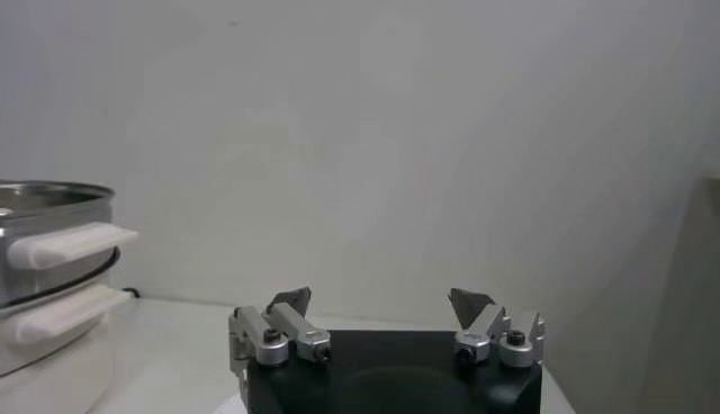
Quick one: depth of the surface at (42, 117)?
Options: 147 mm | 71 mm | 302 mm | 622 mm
622 mm

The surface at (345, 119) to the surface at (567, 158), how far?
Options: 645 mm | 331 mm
331 mm

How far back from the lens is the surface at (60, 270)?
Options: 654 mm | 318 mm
318 mm

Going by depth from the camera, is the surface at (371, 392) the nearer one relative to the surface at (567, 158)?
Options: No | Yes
Yes

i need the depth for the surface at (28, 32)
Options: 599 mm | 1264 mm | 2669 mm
599 mm

